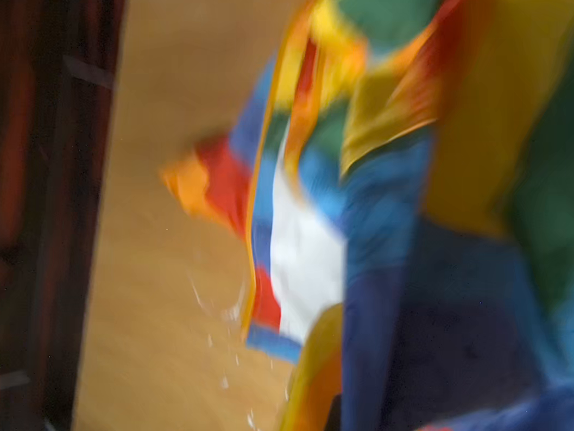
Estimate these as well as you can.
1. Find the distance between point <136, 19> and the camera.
It's about 59.4 cm away.
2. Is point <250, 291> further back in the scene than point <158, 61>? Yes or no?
No
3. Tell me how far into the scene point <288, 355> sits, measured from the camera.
Around 35.7 cm.
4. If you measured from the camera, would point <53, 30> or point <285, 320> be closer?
I'd say point <285, 320>.
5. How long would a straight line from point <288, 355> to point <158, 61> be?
The distance is about 42.1 cm.
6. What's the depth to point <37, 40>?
60.9 cm.
